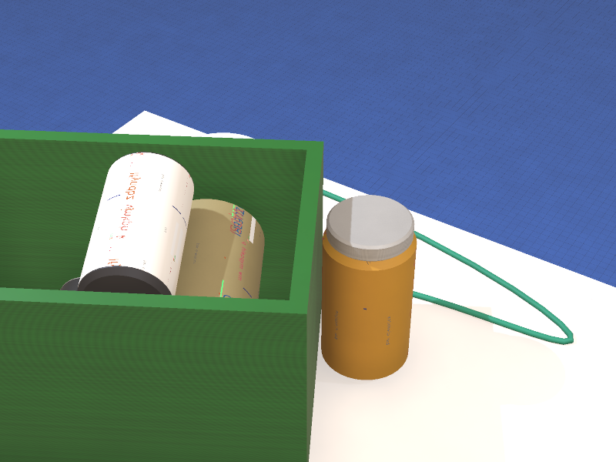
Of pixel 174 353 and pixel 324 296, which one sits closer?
pixel 174 353

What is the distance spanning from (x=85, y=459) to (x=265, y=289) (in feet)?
0.72

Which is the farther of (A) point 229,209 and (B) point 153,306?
(A) point 229,209

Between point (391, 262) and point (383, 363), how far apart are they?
0.10 meters

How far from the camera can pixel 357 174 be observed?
8.011 feet

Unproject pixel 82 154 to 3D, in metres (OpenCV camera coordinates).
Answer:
(-0.178, -0.061, 0.892)

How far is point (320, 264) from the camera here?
3.043 feet

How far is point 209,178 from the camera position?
899 mm

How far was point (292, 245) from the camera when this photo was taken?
93.6 cm

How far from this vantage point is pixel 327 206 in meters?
1.10

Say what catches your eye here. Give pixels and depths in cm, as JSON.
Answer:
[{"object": "can", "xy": [139, 227], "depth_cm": 77.7}]

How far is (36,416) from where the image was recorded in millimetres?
808

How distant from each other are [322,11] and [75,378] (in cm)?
236.6

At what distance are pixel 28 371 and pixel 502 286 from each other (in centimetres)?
43.4

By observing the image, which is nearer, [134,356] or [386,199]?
[134,356]

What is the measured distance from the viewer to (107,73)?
277.5 cm

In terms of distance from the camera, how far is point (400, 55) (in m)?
2.85

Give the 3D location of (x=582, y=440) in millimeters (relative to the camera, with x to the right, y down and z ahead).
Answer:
(211, 161, 867)
